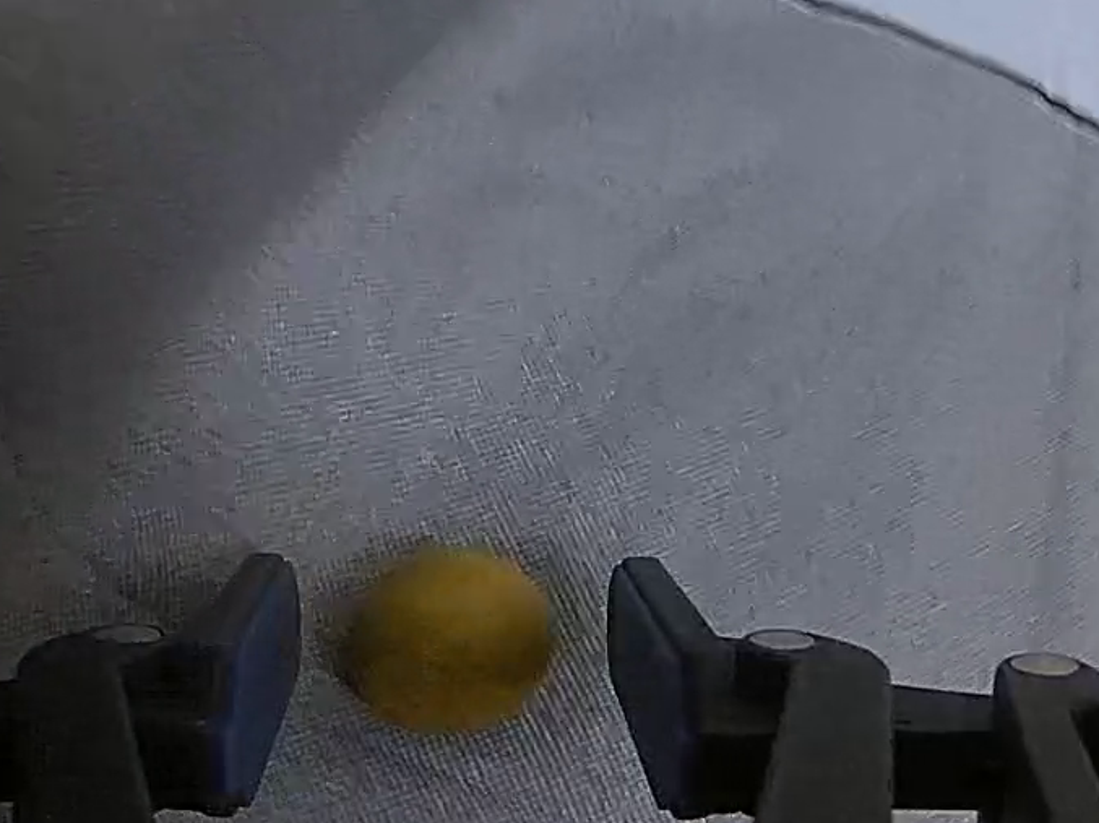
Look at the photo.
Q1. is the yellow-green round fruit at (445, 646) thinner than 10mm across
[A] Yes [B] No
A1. B

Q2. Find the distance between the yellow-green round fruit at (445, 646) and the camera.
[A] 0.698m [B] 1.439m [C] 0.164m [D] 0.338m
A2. C

